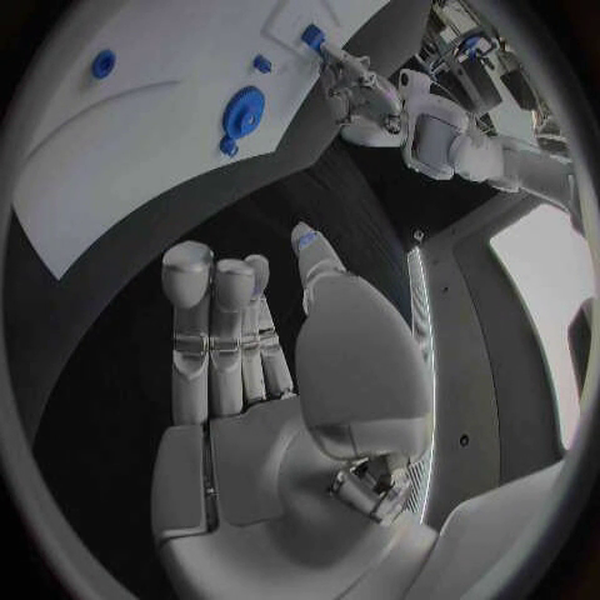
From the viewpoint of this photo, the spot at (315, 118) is 32 centimetres away.
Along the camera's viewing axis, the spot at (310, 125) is 34 centimetres out.
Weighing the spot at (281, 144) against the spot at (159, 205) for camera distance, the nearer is the spot at (159, 205).
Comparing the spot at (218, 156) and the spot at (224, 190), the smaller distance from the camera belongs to the spot at (218, 156).
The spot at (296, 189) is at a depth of 107 centimetres.
